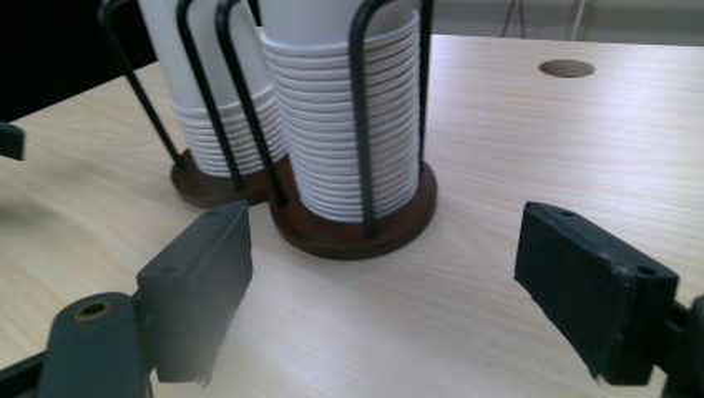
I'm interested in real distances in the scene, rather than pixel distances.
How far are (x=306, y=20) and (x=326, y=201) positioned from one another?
0.093 meters

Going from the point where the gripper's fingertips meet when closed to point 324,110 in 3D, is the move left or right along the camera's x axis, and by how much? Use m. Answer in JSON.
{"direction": "left", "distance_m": 0.021}

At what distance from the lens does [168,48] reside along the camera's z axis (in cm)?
20.8

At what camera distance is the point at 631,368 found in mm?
68

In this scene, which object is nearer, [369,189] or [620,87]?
[369,189]

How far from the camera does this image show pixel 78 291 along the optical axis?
0.207 metres

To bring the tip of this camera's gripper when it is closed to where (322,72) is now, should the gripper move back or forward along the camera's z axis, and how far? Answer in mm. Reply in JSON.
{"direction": "forward", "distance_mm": 38}

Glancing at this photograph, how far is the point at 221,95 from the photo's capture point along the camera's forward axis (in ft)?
0.727

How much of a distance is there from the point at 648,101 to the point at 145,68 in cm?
60.2

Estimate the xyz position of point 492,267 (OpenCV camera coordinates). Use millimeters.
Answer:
(73, 36, 185)

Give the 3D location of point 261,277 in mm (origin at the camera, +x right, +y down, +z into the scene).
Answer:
(-49, 44, 199)

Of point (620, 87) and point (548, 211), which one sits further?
point (620, 87)

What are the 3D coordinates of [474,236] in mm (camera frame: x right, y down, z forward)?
(69, 21, 203)

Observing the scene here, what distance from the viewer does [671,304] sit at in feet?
0.212

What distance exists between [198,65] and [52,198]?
197 millimetres

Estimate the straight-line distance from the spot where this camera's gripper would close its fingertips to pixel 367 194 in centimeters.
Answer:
6.6

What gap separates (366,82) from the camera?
0.467 feet

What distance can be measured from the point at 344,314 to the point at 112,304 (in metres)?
0.125

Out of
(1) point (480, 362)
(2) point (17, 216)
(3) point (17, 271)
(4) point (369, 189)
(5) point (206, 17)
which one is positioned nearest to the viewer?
(1) point (480, 362)

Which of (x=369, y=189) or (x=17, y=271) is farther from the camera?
(x=17, y=271)

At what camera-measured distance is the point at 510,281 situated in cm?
17.8

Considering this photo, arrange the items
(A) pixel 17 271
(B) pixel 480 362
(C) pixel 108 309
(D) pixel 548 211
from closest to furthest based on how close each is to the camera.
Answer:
(C) pixel 108 309 < (D) pixel 548 211 < (B) pixel 480 362 < (A) pixel 17 271

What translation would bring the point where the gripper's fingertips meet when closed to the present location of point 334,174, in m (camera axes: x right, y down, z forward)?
(-0.017, -0.019, 0.073)

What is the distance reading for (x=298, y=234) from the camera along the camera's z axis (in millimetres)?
206

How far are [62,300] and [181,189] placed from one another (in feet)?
0.306

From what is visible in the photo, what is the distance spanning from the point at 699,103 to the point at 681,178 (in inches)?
4.40

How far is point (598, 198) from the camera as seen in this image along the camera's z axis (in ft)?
0.704
